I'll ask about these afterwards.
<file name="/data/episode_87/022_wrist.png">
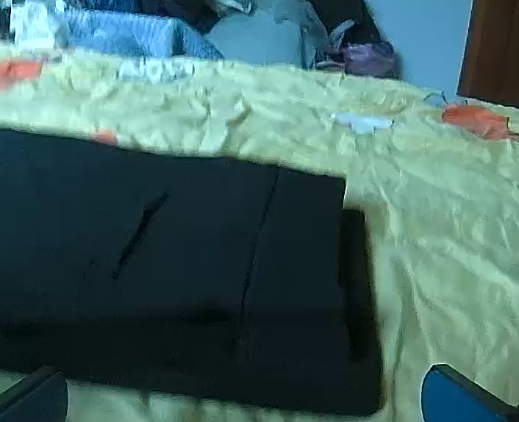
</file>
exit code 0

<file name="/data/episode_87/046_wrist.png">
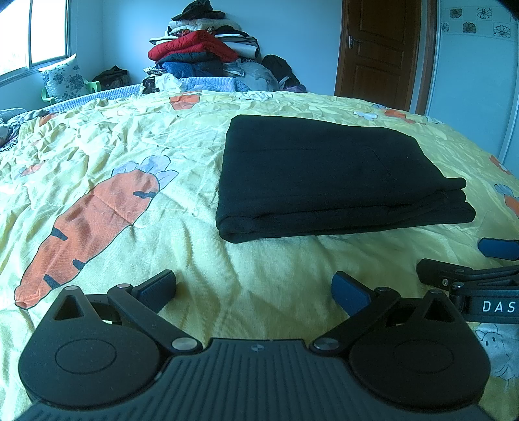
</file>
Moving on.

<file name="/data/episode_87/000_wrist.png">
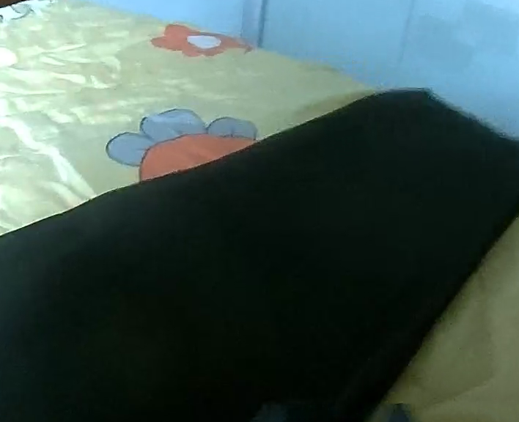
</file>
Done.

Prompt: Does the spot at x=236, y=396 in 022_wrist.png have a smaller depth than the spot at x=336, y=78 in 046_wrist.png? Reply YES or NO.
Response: YES.

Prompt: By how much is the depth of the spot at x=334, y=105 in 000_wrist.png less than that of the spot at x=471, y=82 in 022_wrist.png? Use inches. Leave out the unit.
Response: 72.4

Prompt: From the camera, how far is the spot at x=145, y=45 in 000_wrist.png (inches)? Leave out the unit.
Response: 19.0

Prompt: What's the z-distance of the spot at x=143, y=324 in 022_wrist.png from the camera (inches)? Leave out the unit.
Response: 8.2

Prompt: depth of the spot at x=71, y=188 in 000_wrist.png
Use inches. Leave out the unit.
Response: 10.8

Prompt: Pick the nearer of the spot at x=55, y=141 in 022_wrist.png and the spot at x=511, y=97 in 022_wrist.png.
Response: spot at x=55, y=141 in 022_wrist.png

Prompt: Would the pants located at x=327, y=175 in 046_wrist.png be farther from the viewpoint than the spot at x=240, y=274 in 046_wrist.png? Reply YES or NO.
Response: YES.

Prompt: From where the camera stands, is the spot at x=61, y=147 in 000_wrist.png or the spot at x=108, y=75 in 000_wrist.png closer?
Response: spot at x=61, y=147 in 000_wrist.png

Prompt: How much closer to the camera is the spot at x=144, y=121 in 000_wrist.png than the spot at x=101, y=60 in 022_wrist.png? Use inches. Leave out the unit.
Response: 15.2

